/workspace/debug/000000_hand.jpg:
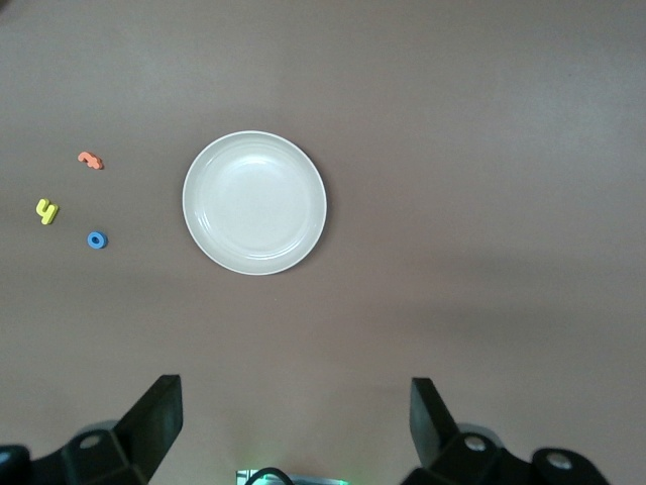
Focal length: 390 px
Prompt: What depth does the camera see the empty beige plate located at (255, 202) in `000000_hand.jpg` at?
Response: About 0.552 m

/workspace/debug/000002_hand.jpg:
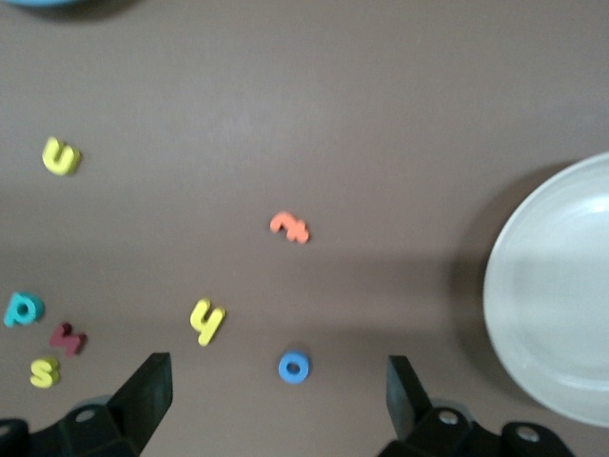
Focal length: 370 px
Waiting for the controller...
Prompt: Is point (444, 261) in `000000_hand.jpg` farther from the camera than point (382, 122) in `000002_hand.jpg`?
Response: Yes

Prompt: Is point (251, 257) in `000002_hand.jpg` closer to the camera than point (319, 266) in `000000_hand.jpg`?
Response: Yes

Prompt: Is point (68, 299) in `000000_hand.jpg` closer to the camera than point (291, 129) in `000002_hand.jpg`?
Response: No

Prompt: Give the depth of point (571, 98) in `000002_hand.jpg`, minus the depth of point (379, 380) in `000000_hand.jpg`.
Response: -0.351 m

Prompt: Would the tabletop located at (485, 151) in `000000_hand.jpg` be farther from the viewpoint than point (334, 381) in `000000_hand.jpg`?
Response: No

